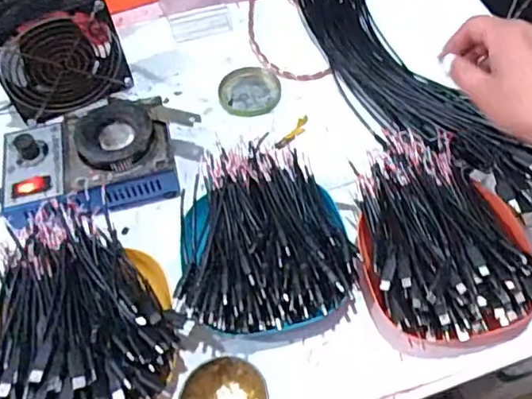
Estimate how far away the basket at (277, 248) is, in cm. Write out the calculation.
Opposite edges: (262, 137), (262, 332)
Real size ~ 16.7 cm
Apparent size = 332 - 137 = 195 px
Focal length ~ 560 px
Depth = focal length * real size / apparent size = 560 * 16.7 / 195 = 48.0 cm
